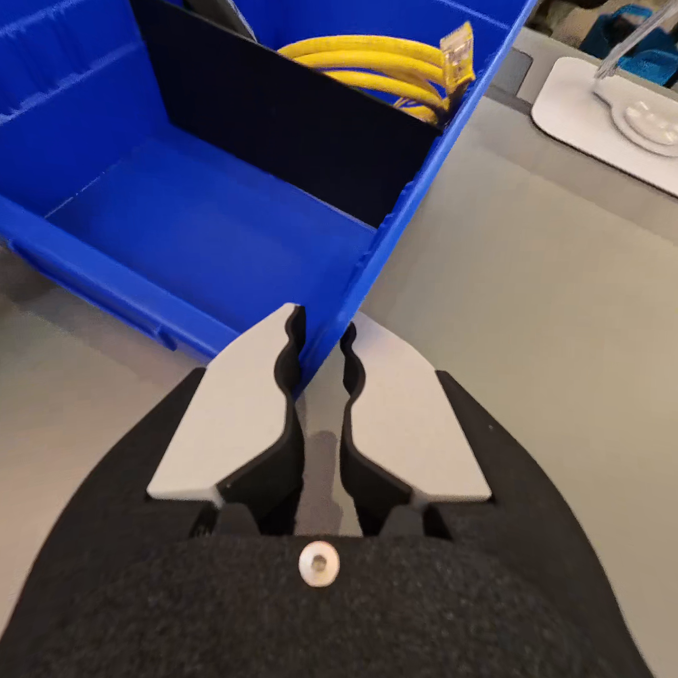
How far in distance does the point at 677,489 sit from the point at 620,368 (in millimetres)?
73

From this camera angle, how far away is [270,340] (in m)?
0.104

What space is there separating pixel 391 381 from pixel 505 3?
0.279m

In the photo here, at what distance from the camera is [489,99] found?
0.335 m

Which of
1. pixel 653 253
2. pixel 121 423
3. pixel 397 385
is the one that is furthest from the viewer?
pixel 653 253

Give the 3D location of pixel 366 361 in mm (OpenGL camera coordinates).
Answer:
(8, -7, -97)

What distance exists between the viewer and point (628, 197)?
305mm

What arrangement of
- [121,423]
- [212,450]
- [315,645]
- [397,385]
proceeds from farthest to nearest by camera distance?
[121,423], [397,385], [212,450], [315,645]

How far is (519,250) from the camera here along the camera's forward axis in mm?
255

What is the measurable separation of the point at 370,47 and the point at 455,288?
0.478 feet

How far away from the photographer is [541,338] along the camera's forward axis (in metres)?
0.224

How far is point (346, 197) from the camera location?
220 mm

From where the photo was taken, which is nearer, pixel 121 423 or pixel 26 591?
pixel 26 591

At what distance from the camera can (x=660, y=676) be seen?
0.511 ft

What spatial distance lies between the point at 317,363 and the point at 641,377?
234 millimetres

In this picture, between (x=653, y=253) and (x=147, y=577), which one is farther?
(x=653, y=253)

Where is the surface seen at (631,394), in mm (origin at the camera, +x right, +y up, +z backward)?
(185, -36, -218)

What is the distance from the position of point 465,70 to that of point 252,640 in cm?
21.4

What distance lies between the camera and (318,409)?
0.177 m

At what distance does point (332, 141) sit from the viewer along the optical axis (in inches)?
7.55

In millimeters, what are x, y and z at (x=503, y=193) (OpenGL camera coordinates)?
(135, 120, -278)

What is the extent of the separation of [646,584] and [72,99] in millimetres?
399

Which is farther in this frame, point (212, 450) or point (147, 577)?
point (212, 450)
